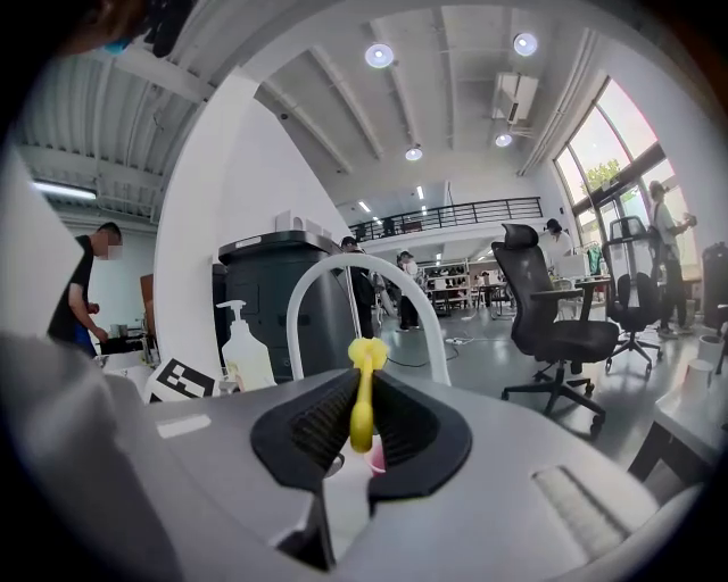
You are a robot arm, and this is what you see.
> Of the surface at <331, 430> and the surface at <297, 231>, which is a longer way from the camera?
The surface at <297, 231>.
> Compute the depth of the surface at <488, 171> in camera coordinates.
4.2 meters.
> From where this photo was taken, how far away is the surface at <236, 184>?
1.4 meters.
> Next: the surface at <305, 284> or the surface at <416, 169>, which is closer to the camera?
The surface at <305, 284>.
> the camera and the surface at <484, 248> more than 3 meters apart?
Yes.
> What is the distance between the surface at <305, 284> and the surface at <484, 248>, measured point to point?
6.4 meters.
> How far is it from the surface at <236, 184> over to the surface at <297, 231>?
1.7 meters.
